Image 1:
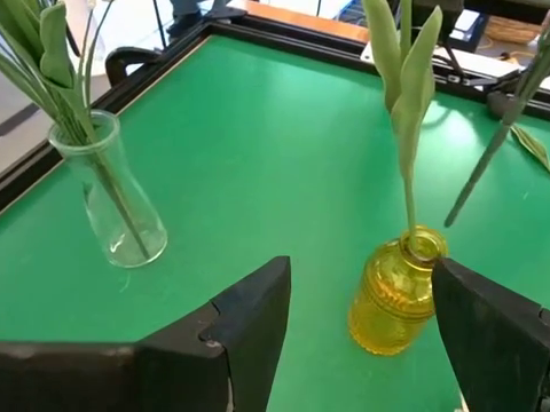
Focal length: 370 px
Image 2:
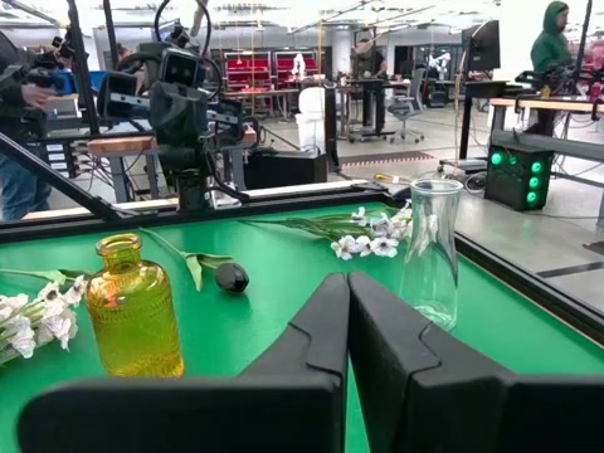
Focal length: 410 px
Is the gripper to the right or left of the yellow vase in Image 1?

left

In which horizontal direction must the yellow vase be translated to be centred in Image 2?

right

